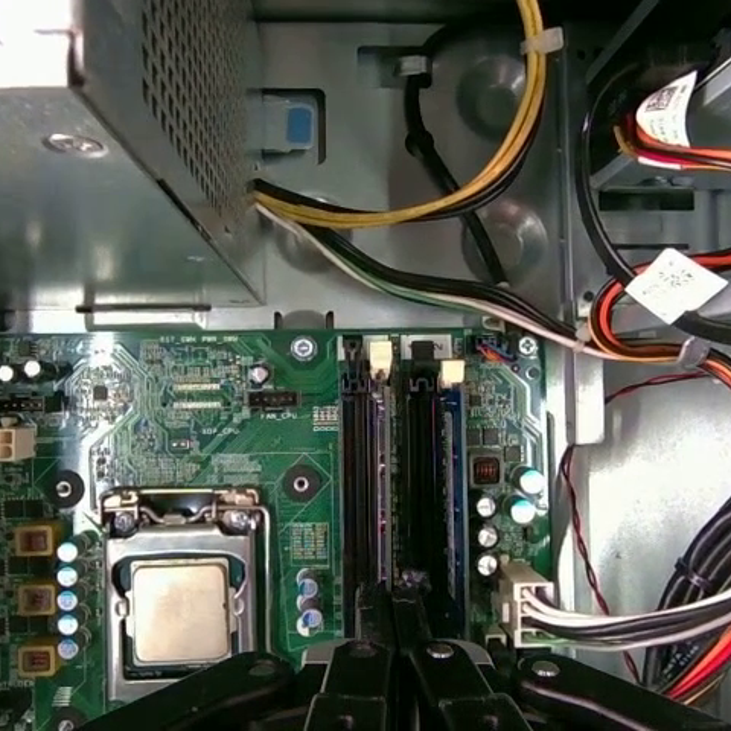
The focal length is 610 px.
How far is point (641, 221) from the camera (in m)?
0.205
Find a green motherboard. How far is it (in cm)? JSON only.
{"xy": [107, 513], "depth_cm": 18.7}
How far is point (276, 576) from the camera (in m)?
0.192
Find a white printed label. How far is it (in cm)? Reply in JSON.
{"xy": [676, 285], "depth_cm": 12.4}
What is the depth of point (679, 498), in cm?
21.4
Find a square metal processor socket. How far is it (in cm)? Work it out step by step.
Location: (178, 620)
Edge pixels: (176, 559), (181, 664)
Apparent size = sqrt((181 - 176)^2 + (664 - 559)^2) = 105 px
Physical size: about 3.2 cm
Depth = focal length * physical size / apparent size = 610 * 3.2 / 105 = 18.6 cm
